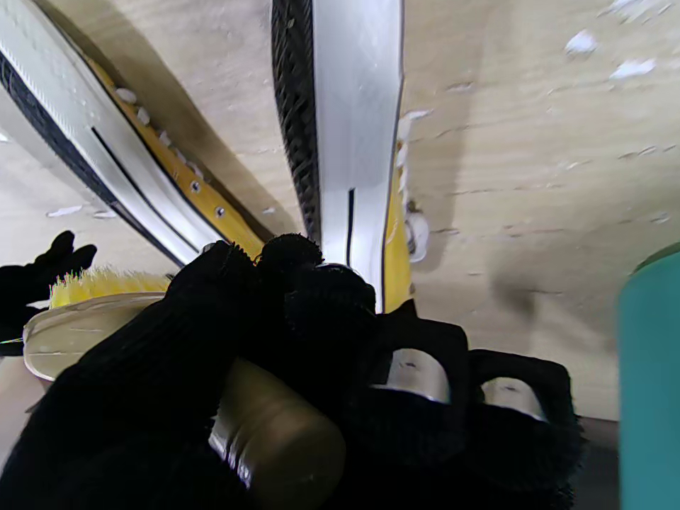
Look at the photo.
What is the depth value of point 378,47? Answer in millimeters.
about 129 mm
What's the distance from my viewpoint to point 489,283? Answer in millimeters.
about 307 mm
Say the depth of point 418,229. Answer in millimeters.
about 251 mm
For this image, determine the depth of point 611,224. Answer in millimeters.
about 235 mm
